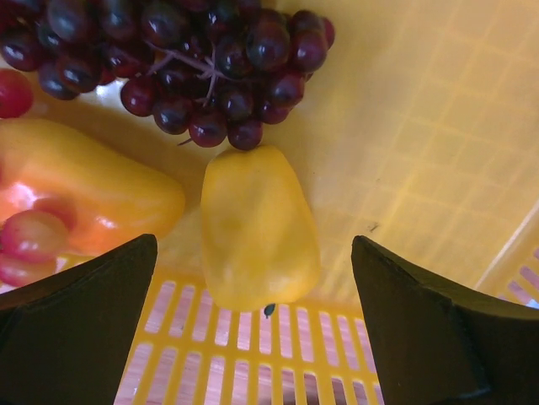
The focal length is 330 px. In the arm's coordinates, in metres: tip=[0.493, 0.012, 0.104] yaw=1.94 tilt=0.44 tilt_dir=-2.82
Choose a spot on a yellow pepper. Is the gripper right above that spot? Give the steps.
Yellow pepper: at (261, 252)
Spot straight below the gripper: (253, 231)
Error right in the image ≈ 0.004 m
Error up in the image ≈ -0.010 m
Image right, in the arm's axes = (cos(yaw), sin(yaw)) = (cos(1.94), sin(1.94)) = (-0.361, 0.933)
Image up, in the arm's axes = (-sin(yaw), cos(yaw)) = (-0.933, -0.361)
Move = error right × image right + error up × image up = 0.004 × (-0.361, 0.933) + (-0.010) × (-0.933, -0.361) = (0.008, 0.007) m
Goal = tip + move = (0.493, 0.012) + (0.008, 0.007) = (0.501, 0.019) m
Length of the move = √(0.008² + 0.007²) = 0.011 m
Lined up (within 0.02 m)? 0.011 < 0.02, so yes
